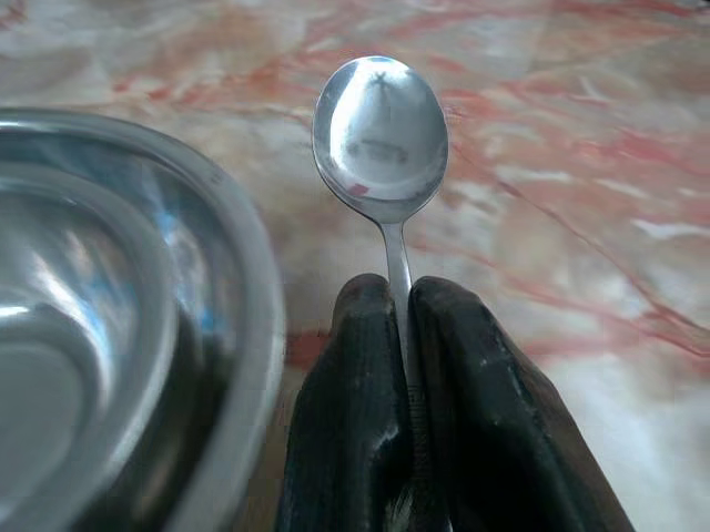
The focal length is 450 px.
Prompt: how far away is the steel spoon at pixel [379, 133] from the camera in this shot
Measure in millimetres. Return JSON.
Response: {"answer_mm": 135}

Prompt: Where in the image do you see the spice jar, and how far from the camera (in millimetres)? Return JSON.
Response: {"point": null, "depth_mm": null}

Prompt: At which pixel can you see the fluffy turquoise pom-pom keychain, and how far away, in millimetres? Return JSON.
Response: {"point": null, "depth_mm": null}

